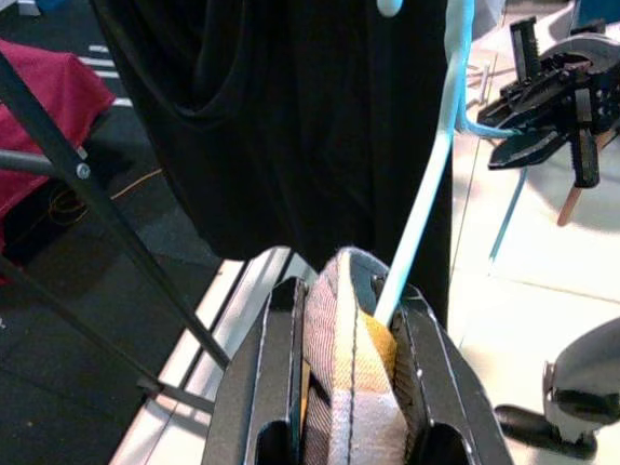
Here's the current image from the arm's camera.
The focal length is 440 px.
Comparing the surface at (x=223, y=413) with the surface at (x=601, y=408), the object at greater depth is the surface at (x=601, y=408).
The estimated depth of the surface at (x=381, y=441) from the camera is 7cm.
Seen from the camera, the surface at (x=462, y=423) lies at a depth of 6cm.
